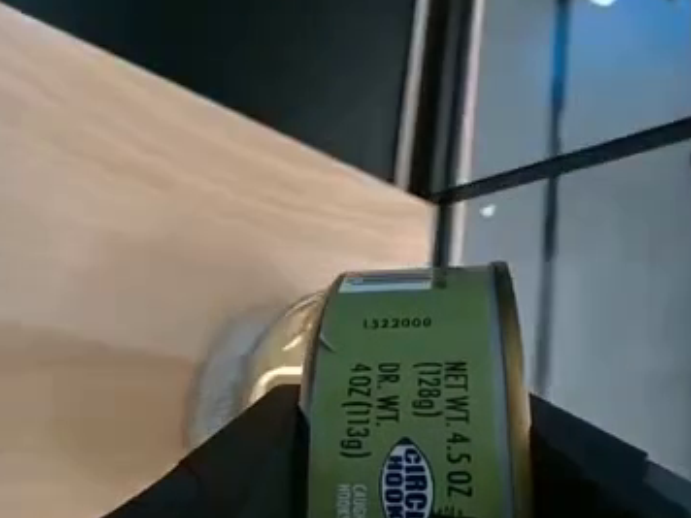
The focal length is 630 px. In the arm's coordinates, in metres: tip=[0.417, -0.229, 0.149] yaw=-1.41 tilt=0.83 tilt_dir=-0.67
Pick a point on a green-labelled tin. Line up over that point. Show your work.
Green-labelled tin: pixel (420, 445)
Where the gripper would land: (161, 409)
Offset right in the image ≈ -0.017 m (measured parallel to the ground, though from here the point appears right of the landing spot)
Offset up in the image ≈ -0.004 m
Image right, in the arm's axes = (cos(yaw), sin(yaw)) = (cos(-1.41), sin(-1.41)) = (0.160, -0.987)
Image up, in the arm's axes = (-sin(yaw), cos(yaw)) = (0.987, 0.160)
Move = offset right * image right + offset up * image up = -0.017 * (0.160, -0.987) + (-0.004) * (0.987, 0.160) = (-0.007, 0.016) m
New position = tip + move = (0.417, -0.229) + (-0.007, 0.016) = (0.410, -0.213) m
Length of the move = sqrt((-0.007)^2 + 0.016^2) = 0.017 m
Lined up to begin with (within 0.02 m)? 0.017 < 0.02, so yes
